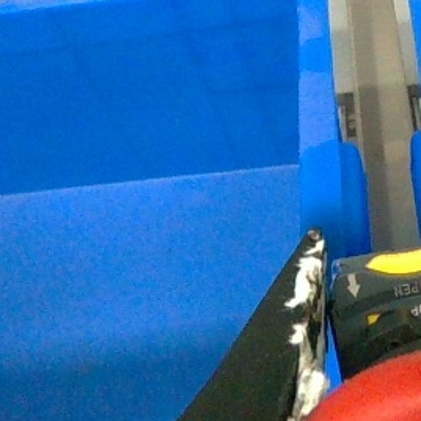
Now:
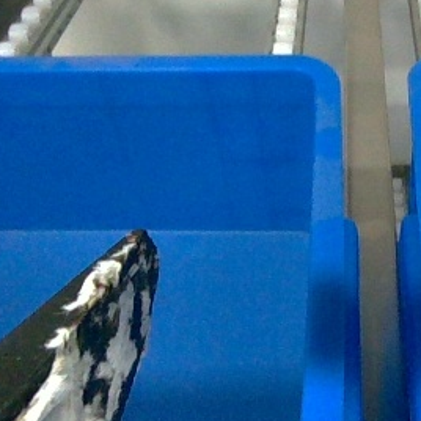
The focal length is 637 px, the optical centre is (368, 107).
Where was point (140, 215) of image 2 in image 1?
[132, 165]
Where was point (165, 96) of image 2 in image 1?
[131, 27]
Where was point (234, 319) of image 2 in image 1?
[248, 265]
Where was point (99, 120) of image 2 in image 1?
[65, 63]
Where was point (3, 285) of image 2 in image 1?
[2, 252]
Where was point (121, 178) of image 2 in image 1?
[105, 126]
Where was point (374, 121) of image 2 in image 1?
[383, 34]
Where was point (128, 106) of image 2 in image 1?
[92, 43]
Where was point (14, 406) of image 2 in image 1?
on the gripper
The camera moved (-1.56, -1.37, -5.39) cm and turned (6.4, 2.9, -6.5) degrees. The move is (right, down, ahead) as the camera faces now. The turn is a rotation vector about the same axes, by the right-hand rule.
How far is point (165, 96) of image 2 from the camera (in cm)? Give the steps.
Match in image 1: (131, 27)
Lens distortion: small
Corrected for the turn = (131, 27) rotated by (-6.4, -2.9, 6.5) degrees = (103, 69)
Disparity in x = 103 - 165 = -62 px
Pixels from centre = 103 - 368 = -265 px
Depth = (focal length * move right - pixels from centre * move ahead) / disparity = (637 * (-1.56) - (-265) * (-5.39)) / (-62) = (-993.72 - 1428.35) / (-62) = -2422.07 / (-62) = 39.1 cm
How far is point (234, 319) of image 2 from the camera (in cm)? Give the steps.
Match in image 1: (248, 265)
Lens distortion: small
Corrected for the turn = (248, 265) rotated by (-6.4, -2.9, 6.5) degrees = (187, 328)
Disparity in x = 187 - 234 = -47 px
Pixels from centre = 187 - 368 = -181 px
Depth = (focal length * move right - pixels from centre * move ahead) / disparity = (637 * (-1.56) - (-181) * (-5.39)) / (-47) = (-993.72 - 975.59) / (-47) = -1969.31 / (-47) = 41.9 cm
